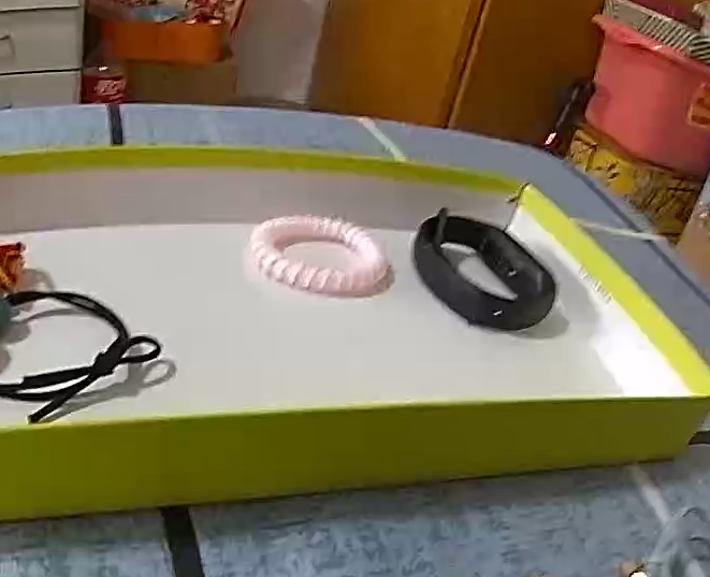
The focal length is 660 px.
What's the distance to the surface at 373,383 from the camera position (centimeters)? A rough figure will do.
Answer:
20 centimeters
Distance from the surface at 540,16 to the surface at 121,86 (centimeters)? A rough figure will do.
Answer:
89 centimeters
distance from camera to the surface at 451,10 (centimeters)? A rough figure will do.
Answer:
108 centimeters
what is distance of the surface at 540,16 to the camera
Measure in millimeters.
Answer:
1034 millimeters
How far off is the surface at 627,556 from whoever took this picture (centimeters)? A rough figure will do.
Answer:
17 centimeters
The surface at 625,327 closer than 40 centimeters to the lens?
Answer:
yes
